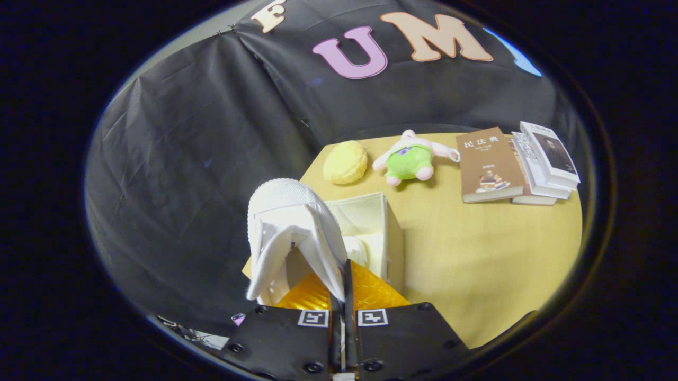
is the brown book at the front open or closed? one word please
closed
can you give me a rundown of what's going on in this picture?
a gripper with orange-gold fingers is holding something white over an open, pale box at a yellowish table. there's a yellow squishy-looking item, a pink and green plush toy and some books on the table. behind it all is a black cloth backdrop with big colourful letters on it.
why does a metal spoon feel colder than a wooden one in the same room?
metal conducts heat away from your hand faster than wood does.
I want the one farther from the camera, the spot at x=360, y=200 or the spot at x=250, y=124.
the spot at x=250, y=124
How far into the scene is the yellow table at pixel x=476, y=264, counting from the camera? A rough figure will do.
251 mm
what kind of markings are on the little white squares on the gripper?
black blocky marker patterns
